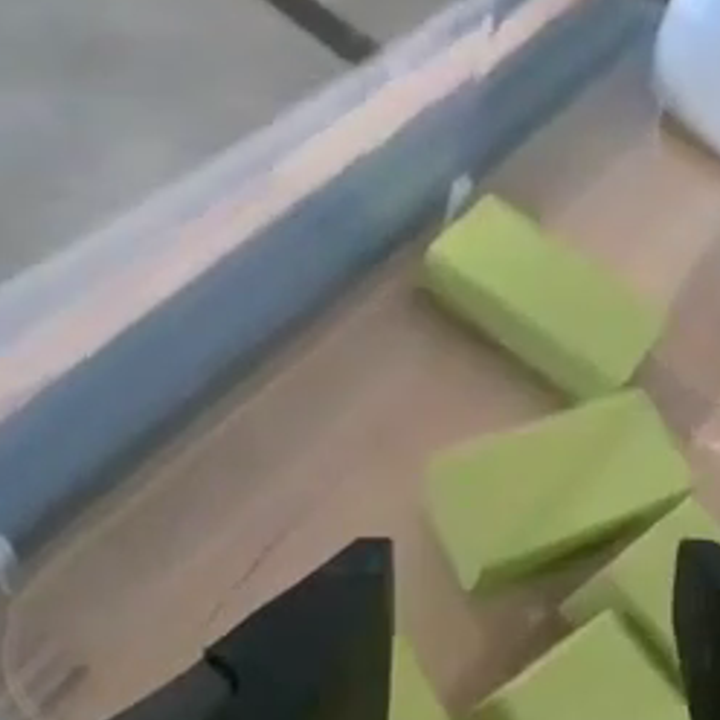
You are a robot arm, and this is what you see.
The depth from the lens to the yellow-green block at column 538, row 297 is 9.4 inches.
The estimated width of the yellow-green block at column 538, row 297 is 1.3 inches.
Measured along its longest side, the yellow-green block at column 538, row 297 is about 2.4 inches.
